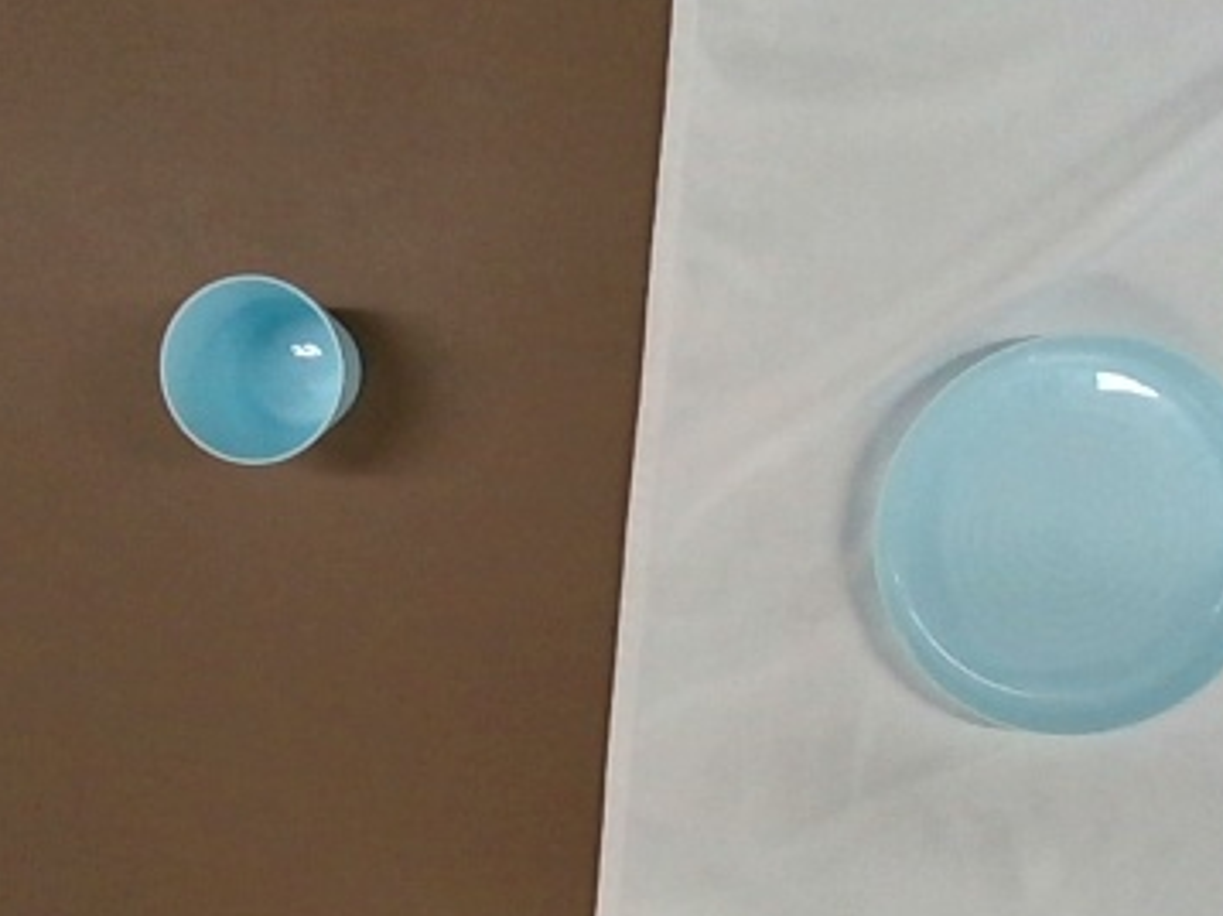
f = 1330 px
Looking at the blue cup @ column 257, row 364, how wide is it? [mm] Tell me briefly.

About 87 mm, judging by the image.

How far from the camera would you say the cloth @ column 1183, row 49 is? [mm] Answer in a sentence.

That's 577 mm.

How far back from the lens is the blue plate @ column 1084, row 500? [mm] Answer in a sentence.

I'd estimate 606 mm.

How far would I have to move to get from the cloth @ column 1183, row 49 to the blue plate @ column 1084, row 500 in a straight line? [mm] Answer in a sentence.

That's roughly 201 mm.

